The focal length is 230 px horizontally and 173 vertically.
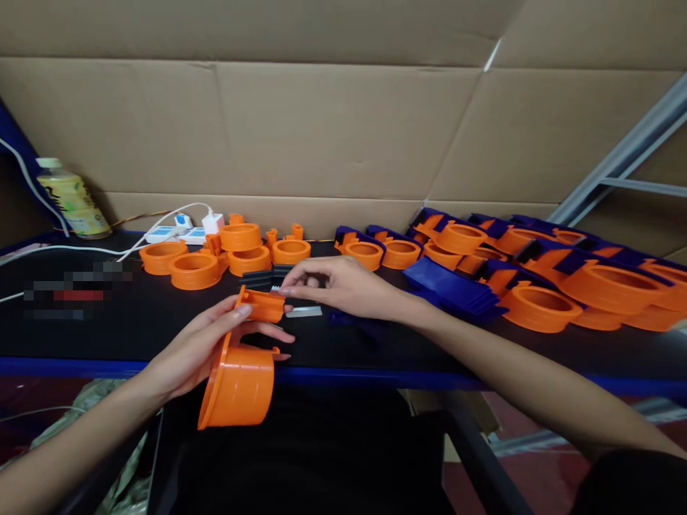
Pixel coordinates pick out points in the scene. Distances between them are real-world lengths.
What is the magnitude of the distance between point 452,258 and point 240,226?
16.62 inches

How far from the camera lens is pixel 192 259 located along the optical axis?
0.332 metres

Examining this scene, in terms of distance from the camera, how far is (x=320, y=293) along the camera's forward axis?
24.0 centimetres

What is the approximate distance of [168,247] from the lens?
0.353 metres

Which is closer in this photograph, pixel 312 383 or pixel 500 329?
pixel 312 383

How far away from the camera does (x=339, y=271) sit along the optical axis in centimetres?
23.6

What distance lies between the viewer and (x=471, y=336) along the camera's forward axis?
0.247 m

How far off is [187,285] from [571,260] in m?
0.626

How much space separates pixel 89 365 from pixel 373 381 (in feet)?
2.321

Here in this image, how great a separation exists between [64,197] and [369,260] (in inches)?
23.58

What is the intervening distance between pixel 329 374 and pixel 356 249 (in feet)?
0.902

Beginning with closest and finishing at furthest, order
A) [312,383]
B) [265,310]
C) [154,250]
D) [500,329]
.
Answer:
[265,310], [312,383], [154,250], [500,329]

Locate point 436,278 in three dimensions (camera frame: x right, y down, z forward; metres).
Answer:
(0.149, 0.046, 0.419)

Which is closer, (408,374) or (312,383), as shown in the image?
(312,383)

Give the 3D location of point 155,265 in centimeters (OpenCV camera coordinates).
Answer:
(-31.8, 1.8, 33.8)

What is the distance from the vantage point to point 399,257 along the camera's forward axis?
489mm

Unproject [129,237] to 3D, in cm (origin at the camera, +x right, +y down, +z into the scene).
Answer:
(-48.5, -6.1, 43.7)

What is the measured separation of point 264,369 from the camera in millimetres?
195

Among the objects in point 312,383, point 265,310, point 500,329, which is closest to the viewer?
point 265,310

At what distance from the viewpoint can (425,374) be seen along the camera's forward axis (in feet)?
1.164

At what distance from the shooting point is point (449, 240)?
49.2 centimetres

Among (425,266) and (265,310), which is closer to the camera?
(265,310)

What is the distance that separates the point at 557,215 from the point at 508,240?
0.194 meters
